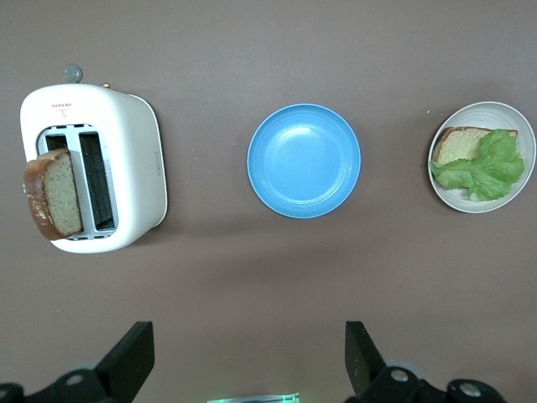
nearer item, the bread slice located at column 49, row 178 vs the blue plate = the bread slice
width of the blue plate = 19.8 cm
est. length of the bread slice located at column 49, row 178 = 10.2 cm
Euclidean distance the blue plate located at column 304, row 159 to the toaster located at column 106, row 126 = 31.9 cm
